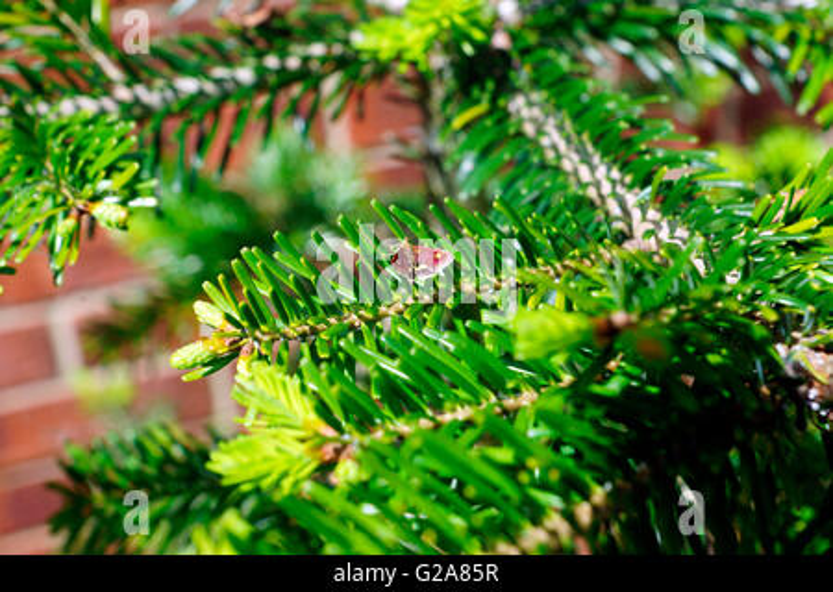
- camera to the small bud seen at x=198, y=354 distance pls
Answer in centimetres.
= 18.5
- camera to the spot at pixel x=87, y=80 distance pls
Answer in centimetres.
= 28.3
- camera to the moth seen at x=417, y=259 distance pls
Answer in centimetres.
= 19.5
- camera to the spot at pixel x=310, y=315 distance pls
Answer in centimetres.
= 20.0
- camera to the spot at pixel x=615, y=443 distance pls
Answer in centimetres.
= 16.9
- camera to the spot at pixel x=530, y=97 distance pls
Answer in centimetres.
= 27.1
